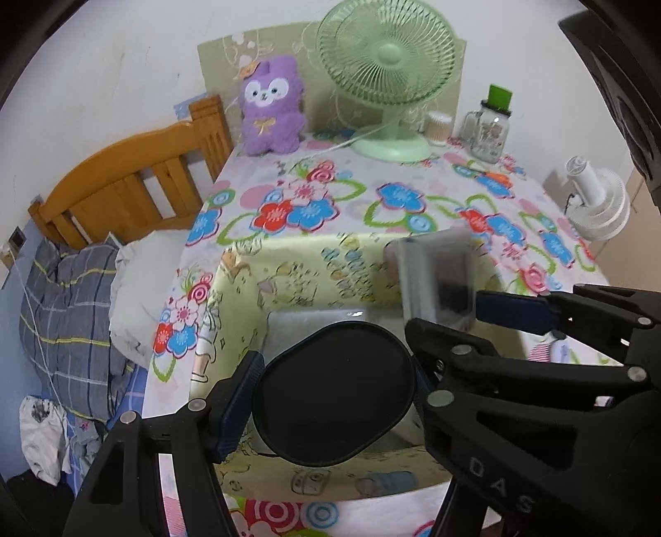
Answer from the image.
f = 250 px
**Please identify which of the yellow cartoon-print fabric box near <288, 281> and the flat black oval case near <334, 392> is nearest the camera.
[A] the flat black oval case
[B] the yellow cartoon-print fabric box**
[A] the flat black oval case

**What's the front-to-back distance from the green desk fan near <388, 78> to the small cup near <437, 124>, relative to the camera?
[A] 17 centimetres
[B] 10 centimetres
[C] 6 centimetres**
[A] 17 centimetres

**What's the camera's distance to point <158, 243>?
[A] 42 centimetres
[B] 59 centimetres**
[A] 42 centimetres

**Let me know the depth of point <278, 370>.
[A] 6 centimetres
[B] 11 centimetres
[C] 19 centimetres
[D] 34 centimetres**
[B] 11 centimetres

